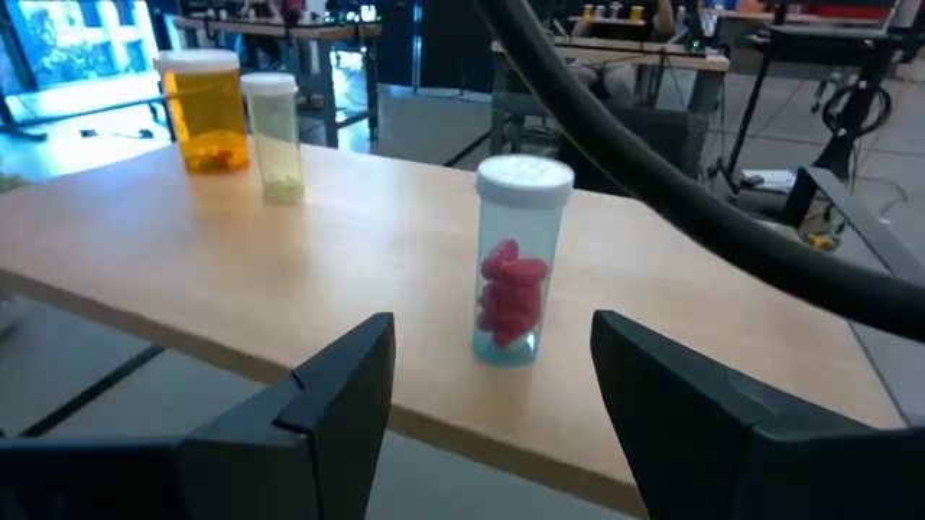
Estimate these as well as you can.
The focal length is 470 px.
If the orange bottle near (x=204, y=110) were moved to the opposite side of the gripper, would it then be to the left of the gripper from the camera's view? No
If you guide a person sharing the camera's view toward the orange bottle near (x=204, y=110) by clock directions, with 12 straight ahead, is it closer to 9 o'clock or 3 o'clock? 9 o'clock
